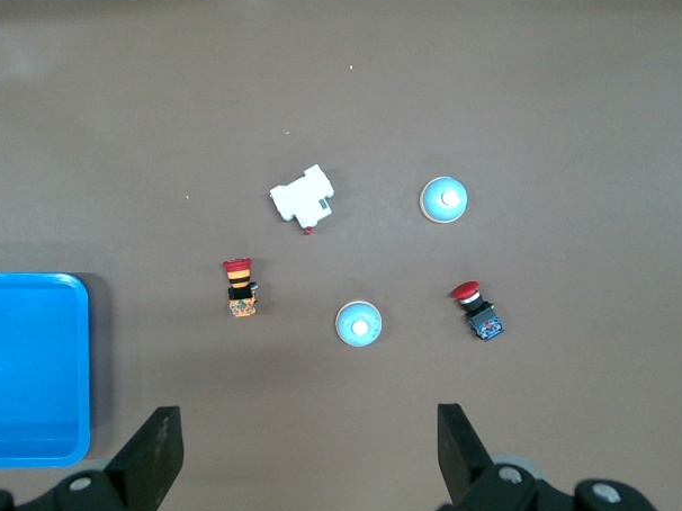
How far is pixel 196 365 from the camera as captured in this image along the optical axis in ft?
2.010

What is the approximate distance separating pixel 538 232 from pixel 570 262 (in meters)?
0.063

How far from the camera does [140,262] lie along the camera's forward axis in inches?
23.92

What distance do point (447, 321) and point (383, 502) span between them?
27.7 cm

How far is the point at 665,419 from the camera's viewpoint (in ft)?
2.053

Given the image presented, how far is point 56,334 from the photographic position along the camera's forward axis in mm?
603

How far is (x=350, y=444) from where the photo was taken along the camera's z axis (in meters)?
0.620

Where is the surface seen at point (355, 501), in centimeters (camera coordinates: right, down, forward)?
(2.0, 35.3, 62.1)

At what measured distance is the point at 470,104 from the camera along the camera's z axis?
611 millimetres

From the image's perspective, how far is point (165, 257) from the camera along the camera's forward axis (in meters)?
0.608

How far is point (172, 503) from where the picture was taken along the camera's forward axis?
616 millimetres

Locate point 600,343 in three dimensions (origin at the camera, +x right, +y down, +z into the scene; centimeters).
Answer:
(37.2, 12.7, 62.2)

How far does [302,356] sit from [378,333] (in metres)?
0.113

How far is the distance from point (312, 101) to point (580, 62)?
15.07 inches

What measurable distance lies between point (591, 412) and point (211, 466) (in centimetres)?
55.1

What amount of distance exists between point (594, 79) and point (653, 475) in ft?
1.887

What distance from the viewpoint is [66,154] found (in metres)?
0.602

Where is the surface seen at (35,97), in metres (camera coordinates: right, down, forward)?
(-0.427, -0.221, 0.600)
